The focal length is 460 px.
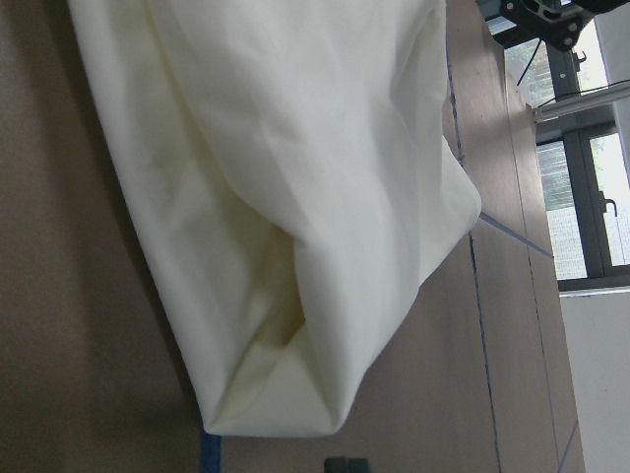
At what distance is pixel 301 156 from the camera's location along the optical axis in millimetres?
148

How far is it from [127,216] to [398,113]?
0.551 ft

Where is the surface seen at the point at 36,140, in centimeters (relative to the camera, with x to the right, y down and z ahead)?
(-7.7, -2.7, 12.6)

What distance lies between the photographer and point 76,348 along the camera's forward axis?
0.127 metres

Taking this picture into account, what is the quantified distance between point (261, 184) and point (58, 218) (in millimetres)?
58

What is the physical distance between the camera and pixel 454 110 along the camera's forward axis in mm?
536

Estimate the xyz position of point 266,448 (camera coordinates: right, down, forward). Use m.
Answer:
(-0.020, 0.084, 0.184)

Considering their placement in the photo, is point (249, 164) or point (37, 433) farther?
point (249, 164)

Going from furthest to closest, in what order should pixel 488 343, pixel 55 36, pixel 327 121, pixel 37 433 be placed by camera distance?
pixel 488 343
pixel 327 121
pixel 55 36
pixel 37 433

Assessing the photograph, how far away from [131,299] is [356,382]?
0.083 m

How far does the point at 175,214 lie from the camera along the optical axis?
0.154m

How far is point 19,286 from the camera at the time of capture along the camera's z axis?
116mm

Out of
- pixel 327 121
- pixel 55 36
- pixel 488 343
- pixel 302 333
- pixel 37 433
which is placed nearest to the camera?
pixel 37 433

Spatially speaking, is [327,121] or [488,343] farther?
[488,343]

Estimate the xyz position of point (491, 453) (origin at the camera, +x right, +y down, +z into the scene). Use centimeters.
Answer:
(17.3, 21.0, 44.8)

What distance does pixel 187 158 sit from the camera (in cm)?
15.7

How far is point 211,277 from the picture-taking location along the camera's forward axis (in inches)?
6.40

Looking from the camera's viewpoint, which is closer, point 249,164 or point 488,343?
point 249,164

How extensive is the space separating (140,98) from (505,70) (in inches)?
38.57

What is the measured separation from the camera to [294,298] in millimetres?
177

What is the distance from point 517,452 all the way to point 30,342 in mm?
567

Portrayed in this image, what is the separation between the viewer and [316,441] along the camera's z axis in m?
0.212
